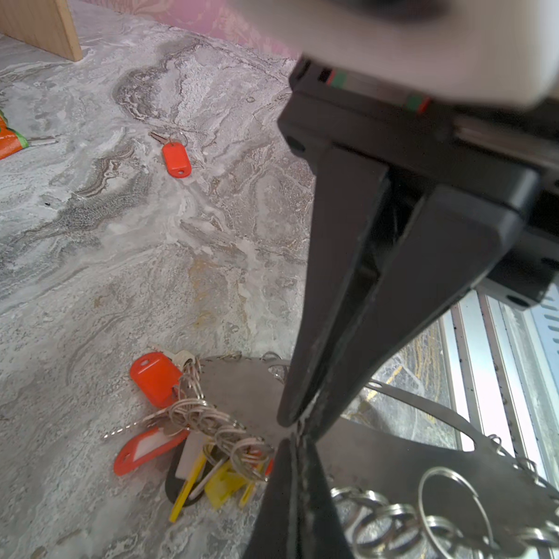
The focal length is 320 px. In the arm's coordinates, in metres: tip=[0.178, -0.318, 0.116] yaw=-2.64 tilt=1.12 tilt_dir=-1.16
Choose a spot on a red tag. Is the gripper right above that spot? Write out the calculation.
Red tag: pixel (175, 157)
Going straight down, the gripper lands at: (264, 490)
Error right in the image: about -0.104 m
Error up in the image: about 0.264 m
Image right, in the arm's axes = (cos(yaw), sin(yaw)) = (cos(-2.64), sin(-2.64)) = (-0.877, -0.481)
Image up, in the arm's axes = (-sin(yaw), cos(yaw)) = (0.481, -0.877)
Move = error right * image right + error up * image up = -0.104 * (-0.877, -0.481) + 0.264 * (0.481, -0.877) = (0.218, -0.182) m
Goal = tip + move = (0.178, -0.318) + (0.218, -0.182) = (0.396, -0.500) m
Length of the move = sqrt(0.218^2 + (-0.182)^2) = 0.284 m
Lined up (within 0.02 m)? 0.284 >= 0.02, so no
